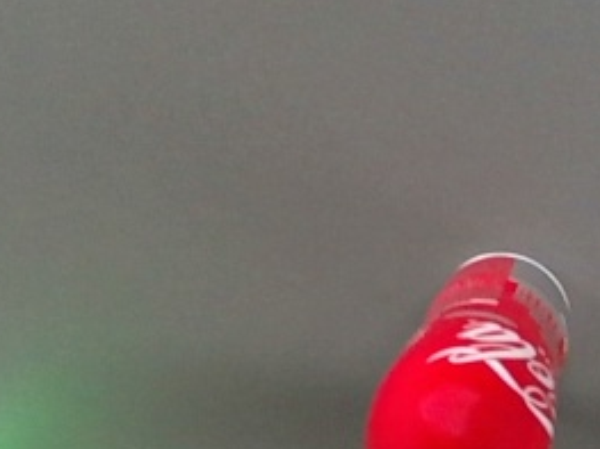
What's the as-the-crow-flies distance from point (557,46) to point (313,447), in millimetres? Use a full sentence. Between point (557,46) and point (313,447), the distance is 190 mm.
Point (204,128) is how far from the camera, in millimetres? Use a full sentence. The image puts point (204,128) at a depth of 356 mm.
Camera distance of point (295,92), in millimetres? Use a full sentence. Measured from the camera, point (295,92) is 342 mm away.
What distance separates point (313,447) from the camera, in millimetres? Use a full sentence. From the lens, point (313,447) is about 371 mm away.
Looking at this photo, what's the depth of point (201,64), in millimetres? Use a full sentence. The distance from the camera to point (201,64) comes out to 351 mm.
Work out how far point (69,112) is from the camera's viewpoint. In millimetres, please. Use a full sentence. Point (69,112) lies at roughly 374 mm from the camera.
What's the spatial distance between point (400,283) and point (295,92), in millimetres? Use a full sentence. Point (400,283) and point (295,92) are 84 mm apart.
